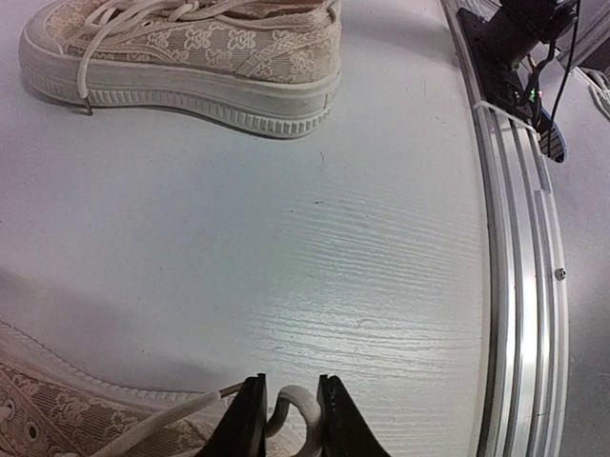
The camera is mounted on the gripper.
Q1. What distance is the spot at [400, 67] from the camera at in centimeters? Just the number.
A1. 28.4

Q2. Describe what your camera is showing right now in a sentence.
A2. A pale surface holds a pair of light, floral-patterned shoes with laces, with a silvery metal rail along its right side and my gripper at the bottom edge.

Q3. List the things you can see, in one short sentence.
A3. I can see two patterned lace-up shoes, a pale flat surface, a ridged metal rail, some dark cables and part of a gripper.

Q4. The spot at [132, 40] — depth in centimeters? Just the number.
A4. 15.8

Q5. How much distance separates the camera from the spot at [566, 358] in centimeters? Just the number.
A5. 19.3

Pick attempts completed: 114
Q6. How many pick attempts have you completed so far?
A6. I have completed 114 pick attempts.

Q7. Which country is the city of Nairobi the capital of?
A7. Nairobi is the capital of Kenya.

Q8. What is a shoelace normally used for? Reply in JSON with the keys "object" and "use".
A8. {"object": "shoelace", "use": "tightening and fastening a shoe on the foot"}

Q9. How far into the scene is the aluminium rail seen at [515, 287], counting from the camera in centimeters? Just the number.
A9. 21.1

